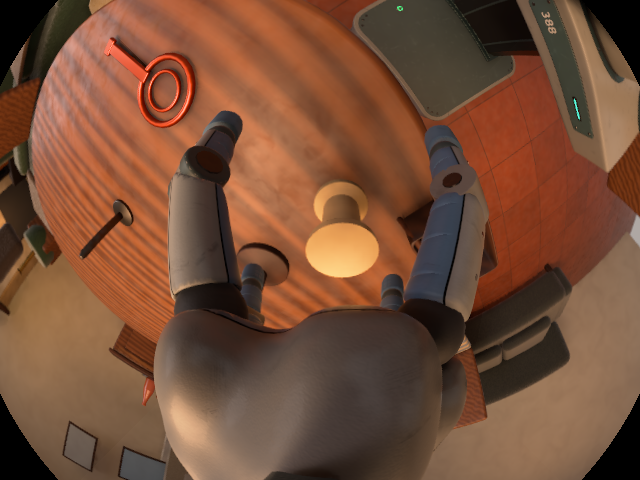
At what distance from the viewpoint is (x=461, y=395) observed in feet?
0.138

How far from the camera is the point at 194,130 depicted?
204 mm

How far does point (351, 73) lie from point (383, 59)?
0.519 meters

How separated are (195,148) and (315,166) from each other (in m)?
0.176

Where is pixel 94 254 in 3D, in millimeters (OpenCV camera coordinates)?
(-696, 45, 394)

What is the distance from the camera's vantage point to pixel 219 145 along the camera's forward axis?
0.081m

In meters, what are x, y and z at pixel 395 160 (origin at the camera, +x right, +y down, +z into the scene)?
(0.085, -0.089, 0.219)

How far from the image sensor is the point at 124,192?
260 millimetres

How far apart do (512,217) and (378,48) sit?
1329 mm

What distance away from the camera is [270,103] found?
0.188m

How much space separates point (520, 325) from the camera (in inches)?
48.43

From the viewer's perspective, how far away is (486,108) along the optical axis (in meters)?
0.670

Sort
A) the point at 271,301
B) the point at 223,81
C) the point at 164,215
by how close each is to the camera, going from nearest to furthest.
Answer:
the point at 223,81 < the point at 164,215 < the point at 271,301

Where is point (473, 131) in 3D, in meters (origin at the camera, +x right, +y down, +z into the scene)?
(0.749, -0.529, 0.761)

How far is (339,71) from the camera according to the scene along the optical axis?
16.3 centimetres

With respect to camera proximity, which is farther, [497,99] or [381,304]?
[497,99]

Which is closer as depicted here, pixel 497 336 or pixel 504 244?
pixel 504 244

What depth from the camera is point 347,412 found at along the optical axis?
0.91 inches

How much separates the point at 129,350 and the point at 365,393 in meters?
2.125

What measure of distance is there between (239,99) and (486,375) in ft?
9.901

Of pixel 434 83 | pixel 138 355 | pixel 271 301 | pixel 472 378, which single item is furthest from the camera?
pixel 138 355

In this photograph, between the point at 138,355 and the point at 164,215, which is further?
the point at 138,355

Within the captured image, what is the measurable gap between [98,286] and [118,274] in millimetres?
356
